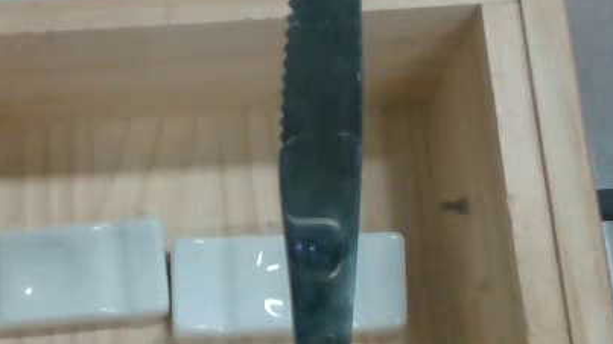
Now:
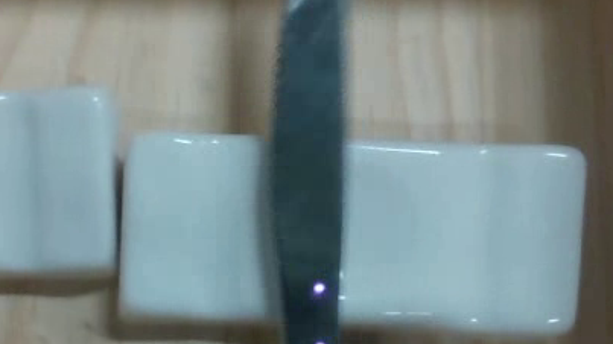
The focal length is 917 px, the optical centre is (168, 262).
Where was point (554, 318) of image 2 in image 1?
[398, 319]
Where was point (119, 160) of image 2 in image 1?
[168, 254]
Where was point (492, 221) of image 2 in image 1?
[360, 272]
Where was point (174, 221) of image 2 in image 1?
[198, 283]
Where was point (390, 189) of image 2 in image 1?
hidden
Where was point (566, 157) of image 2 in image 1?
[395, 238]
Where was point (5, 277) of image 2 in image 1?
[112, 319]
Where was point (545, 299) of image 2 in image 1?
[391, 310]
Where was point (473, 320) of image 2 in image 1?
[355, 324]
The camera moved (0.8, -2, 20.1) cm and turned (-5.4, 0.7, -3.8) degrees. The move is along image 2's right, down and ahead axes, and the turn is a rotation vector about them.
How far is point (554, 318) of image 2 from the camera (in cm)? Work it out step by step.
Match in image 1: (398, 319)
Lens distortion: small
Without the rotation = (398, 319) rotated by (5.4, -0.7, 3.8) degrees = (384, 247)
Shift in x = 384 - 554 = -170 px
Pixels from centre = 384 - 168 = 216 px
Depth = (focal length * move right - pixels from centre * move ahead) / shift = (917 * 0.8 - 216 * 20.1) / (-170) = (733.6 - 4341.6) / (-170) = -3608 / (-170) = 21.2 cm
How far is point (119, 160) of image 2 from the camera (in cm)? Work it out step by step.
Match in image 1: (168, 254)
Lens distortion: small
Without the rotation = (168, 254) rotated by (5.4, -0.7, 3.8) degrees = (160, 167)
Shift in x = 160 - 119 = 41 px
Pixels from centre = 160 - 168 = -8 px
Depth = (focal length * move right - pixels from centre * move ahead) / shift = (917 * 0.8 - (-8) * 20.1) / 41 = (733.6 - (-160.8)) / 41 = 894.4 / 41 = 21.8 cm
